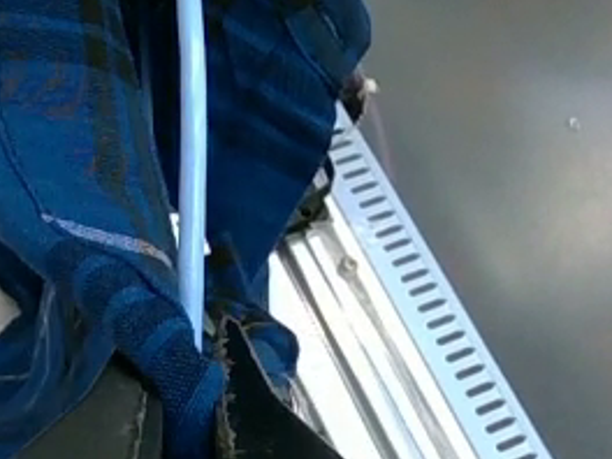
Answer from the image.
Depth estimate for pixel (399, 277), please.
0.554 meters.
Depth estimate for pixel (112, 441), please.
0.092 meters.
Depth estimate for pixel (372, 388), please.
0.518 meters.
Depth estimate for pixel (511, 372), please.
0.539 meters.
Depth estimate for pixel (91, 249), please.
0.126 meters.
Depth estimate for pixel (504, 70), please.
0.647 meters.
